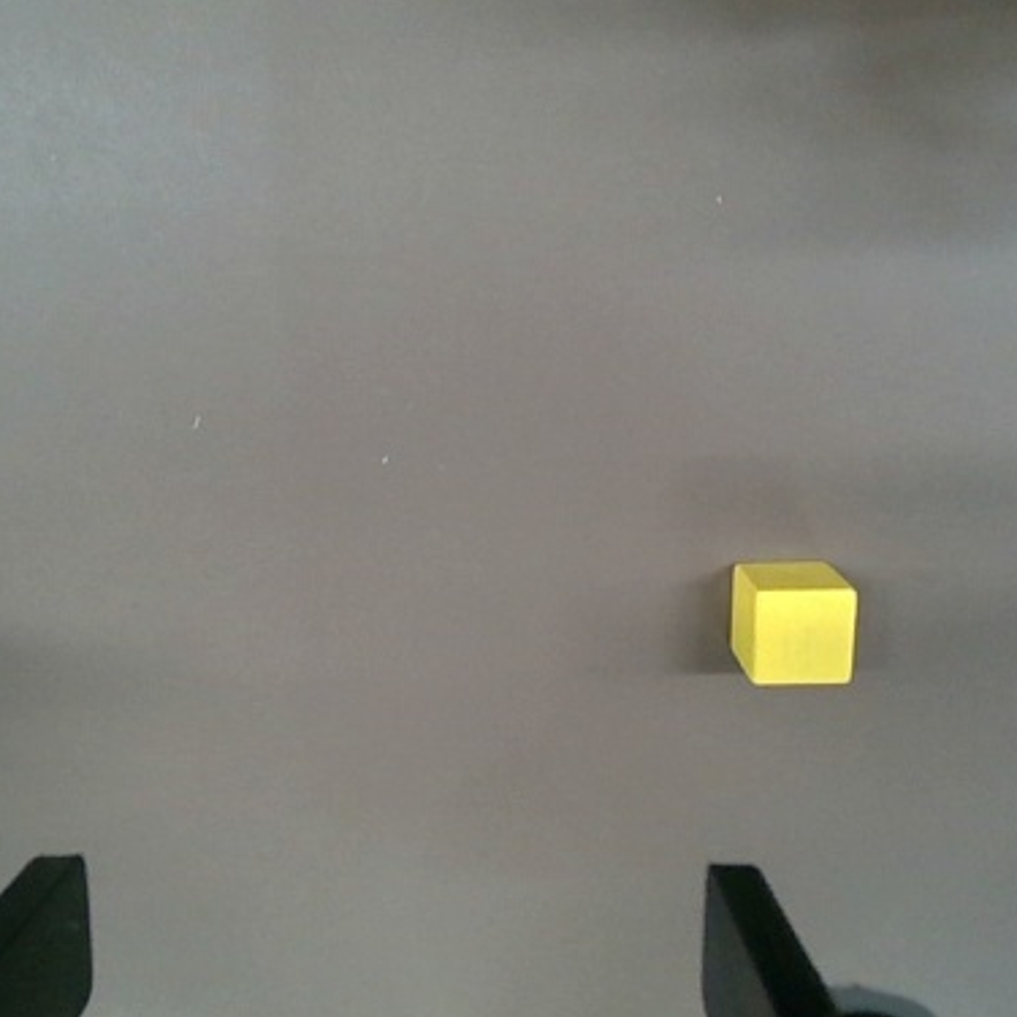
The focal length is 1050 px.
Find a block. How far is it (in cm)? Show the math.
Location: (790, 614)
Edges: (733, 623), (855, 623)
Span in pixels = 855 - 733 = 122 px
Actual span: about 5.9 cm
Distance from the camera = focal length * actual span / span in pixels = 1050 * 5.9 / 122 = 50.8 cm
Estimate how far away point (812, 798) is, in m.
0.588
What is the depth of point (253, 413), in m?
0.542
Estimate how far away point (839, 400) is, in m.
0.534
